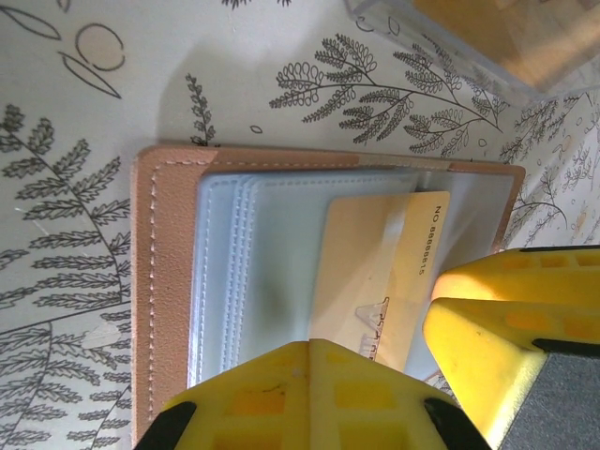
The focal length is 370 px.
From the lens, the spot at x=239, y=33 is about 0.07 meters away.
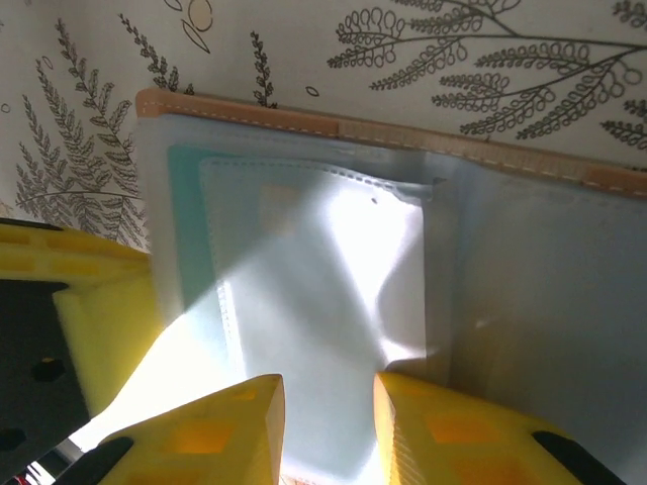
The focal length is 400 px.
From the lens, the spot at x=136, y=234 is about 0.13 meters away.
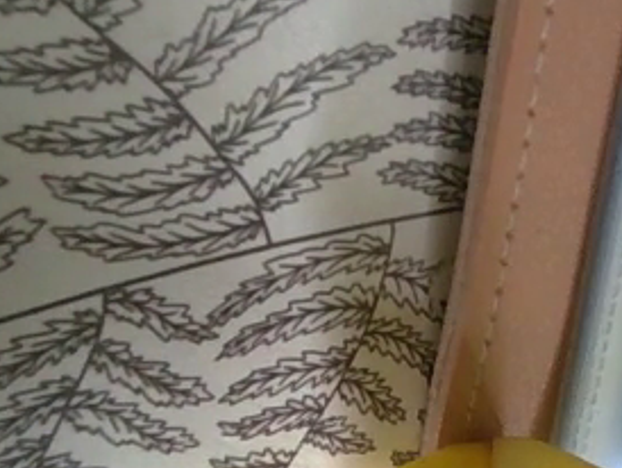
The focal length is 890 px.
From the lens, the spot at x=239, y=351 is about 0.08 meters away.
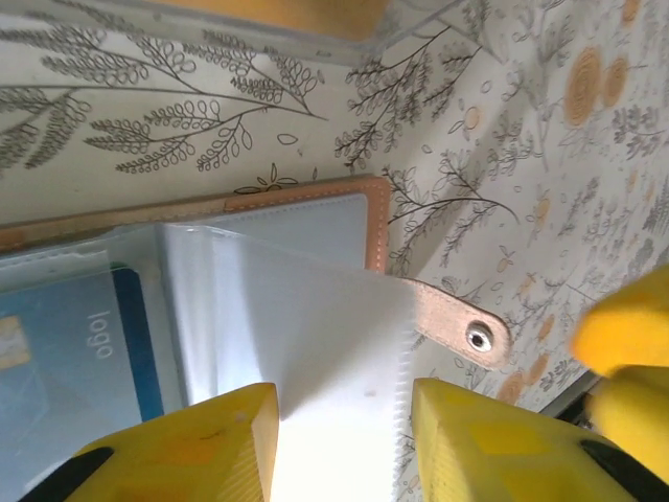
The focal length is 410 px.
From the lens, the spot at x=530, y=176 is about 0.21 meters away.
